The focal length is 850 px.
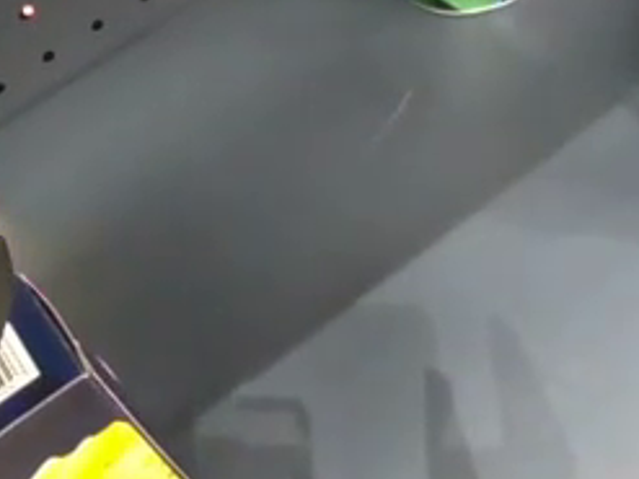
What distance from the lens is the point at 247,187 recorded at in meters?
0.329

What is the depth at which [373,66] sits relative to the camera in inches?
14.03

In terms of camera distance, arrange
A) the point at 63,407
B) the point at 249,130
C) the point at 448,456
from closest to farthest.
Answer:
the point at 63,407 < the point at 448,456 < the point at 249,130

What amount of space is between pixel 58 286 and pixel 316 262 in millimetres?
96

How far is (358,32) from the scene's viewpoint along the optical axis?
0.367 metres

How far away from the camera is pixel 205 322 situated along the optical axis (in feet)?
0.982

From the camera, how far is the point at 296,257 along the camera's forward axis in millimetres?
311

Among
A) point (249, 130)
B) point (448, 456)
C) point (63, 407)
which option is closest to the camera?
point (63, 407)

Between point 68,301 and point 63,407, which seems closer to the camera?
point 63,407

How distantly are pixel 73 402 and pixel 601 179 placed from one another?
0.216 m

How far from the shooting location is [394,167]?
329 mm

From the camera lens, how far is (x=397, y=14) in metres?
0.370

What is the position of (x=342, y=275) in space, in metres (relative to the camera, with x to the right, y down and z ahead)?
(0.009, 0.013, 0.306)

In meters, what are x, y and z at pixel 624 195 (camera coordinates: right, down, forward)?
(0.110, -0.015, 0.315)

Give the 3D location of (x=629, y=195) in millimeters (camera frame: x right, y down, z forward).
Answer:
(111, -15, 315)

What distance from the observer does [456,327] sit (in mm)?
292

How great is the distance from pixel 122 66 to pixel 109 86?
0.039 ft

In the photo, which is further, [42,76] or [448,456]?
[42,76]

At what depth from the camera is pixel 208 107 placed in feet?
1.154

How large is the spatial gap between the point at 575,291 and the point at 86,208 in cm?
18.3

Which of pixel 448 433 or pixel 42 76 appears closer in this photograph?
pixel 448 433

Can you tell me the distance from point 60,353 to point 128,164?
171 mm

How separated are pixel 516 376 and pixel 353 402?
0.054 metres
